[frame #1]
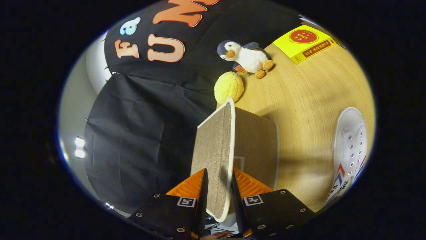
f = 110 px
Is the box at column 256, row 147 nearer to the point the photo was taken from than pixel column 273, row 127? yes
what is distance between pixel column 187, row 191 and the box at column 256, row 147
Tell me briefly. Straight line: 6.4 inches.
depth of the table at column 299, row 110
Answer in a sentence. It's 8.6 inches away.
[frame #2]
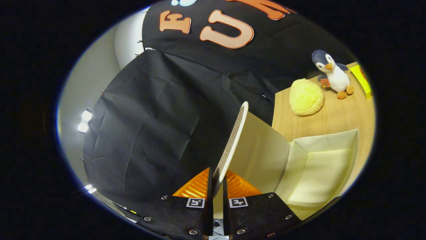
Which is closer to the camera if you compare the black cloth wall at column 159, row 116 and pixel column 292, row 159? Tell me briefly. Should be pixel column 292, row 159.
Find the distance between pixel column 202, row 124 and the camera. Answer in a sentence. That's 33.3 inches.
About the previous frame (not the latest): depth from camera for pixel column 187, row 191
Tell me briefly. About 3.2 inches.
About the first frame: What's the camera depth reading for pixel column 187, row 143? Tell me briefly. 38.9 inches.
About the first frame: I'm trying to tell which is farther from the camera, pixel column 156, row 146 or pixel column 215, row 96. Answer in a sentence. Pixel column 156, row 146 sits farther back.
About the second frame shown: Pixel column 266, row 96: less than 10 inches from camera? no
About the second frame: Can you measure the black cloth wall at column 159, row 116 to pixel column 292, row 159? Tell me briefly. Around 33.0 inches, point to point.
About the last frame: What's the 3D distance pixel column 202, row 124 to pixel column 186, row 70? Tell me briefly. Somewhere around 22.6 inches.
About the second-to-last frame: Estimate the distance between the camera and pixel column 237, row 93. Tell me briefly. About 17.6 inches.
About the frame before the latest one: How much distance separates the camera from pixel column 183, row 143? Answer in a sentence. Pixel column 183, row 143 sits about 38.3 inches away.
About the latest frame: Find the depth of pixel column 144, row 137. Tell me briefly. Estimated at 26.8 inches.
